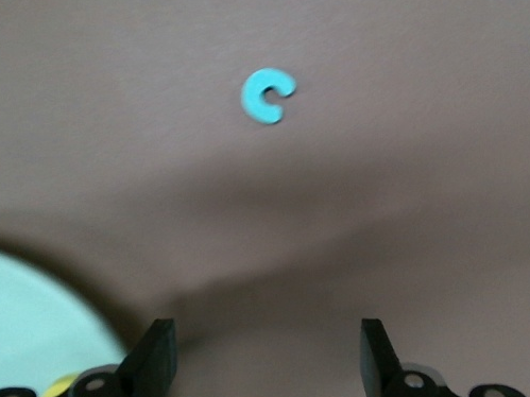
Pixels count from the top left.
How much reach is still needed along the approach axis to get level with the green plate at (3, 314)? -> The green plate at (3, 314): 3.3 cm.
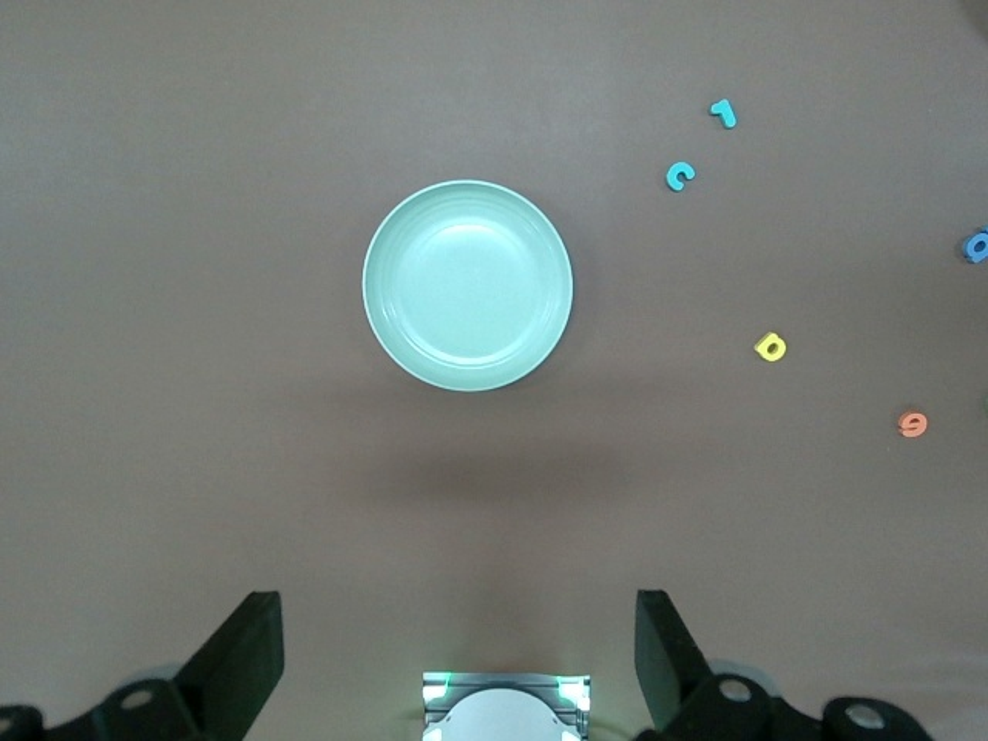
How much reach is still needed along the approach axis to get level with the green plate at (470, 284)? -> The green plate at (470, 284): 42.6 cm.
